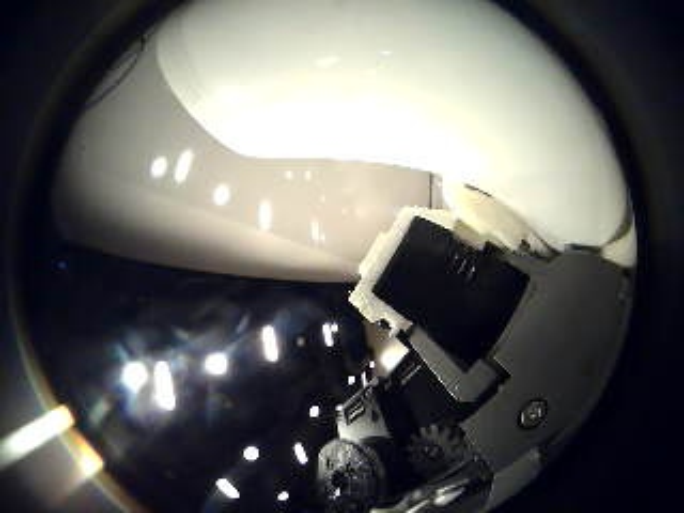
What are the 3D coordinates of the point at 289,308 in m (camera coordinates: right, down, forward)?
(-1.269, 1.372, 3.790)

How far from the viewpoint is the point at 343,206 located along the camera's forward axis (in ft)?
3.74

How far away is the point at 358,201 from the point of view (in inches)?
44.19

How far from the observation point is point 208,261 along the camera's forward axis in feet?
7.22

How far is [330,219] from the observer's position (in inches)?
49.16

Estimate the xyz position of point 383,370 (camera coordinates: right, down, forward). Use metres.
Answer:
(1.651, 4.509, 5.232)

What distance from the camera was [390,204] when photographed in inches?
47.44

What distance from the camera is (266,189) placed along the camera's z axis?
0.85 meters

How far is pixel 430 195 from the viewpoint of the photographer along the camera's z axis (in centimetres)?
115.6

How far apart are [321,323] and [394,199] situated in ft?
13.78

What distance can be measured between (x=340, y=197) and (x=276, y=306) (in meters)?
3.33

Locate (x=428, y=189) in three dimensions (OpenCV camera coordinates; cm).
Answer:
(66.8, -49.2, 108.3)

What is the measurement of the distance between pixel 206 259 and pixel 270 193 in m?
2.20

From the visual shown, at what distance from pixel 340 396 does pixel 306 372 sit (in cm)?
167.0

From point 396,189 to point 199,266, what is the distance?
3.16 metres

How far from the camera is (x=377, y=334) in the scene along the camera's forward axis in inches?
231.27

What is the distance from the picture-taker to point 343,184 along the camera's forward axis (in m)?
0.94
